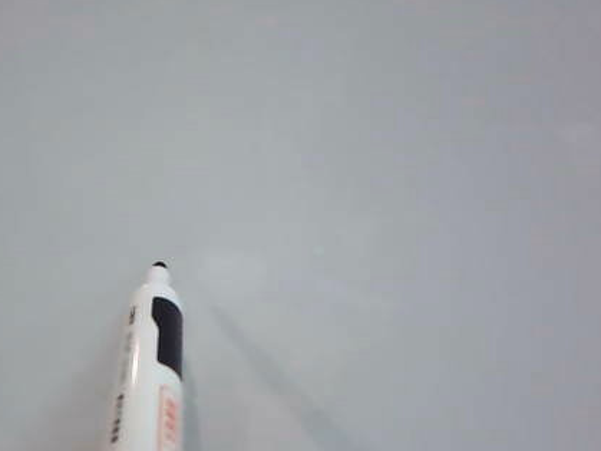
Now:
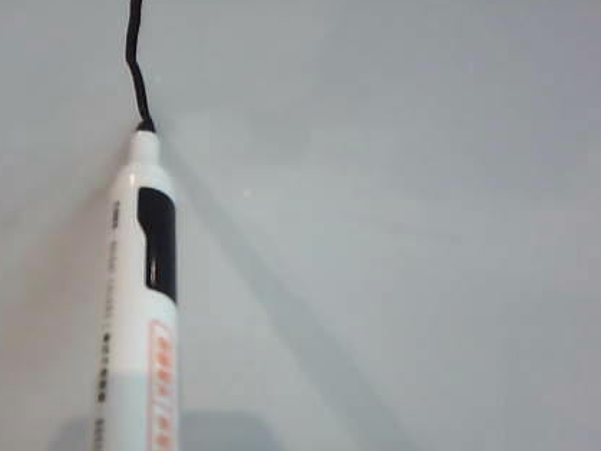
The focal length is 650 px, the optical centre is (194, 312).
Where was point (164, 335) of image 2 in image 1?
moved
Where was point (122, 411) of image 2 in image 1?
moved
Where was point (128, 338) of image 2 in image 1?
moved
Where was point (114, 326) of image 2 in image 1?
moved
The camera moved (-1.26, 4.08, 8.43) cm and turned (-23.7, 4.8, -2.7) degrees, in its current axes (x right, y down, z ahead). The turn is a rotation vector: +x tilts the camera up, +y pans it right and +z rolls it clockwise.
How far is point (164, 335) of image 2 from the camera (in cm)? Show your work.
Same point in image 1: it moved, so can't triangulate
Estimated depth ≈ 12.7 cm
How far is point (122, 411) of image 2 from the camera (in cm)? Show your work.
Same point in image 1: it moved, so can't triangulate
Estimated depth ≈ 11.2 cm
